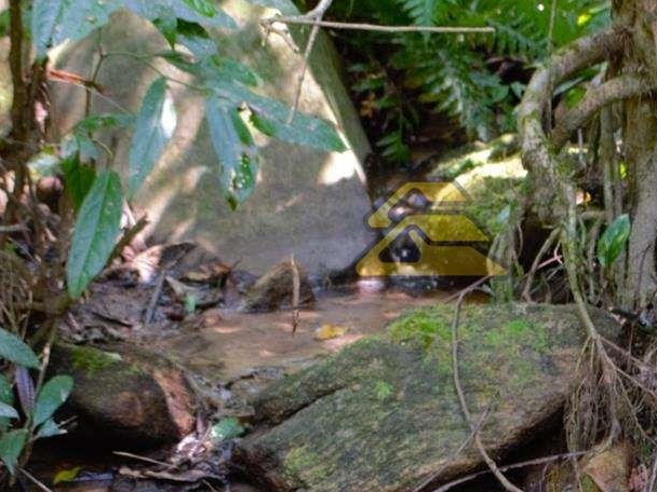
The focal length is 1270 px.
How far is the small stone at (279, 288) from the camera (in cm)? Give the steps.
Opposite edges: (243, 296), (315, 296)
Physical size ≈ 31.2 cm
Apparent size = 315 − 243 = 72 px
Depth = focal length × physical size ÷ apparent size = 1270 × 31.2 ÷ 72 = 550.3 cm
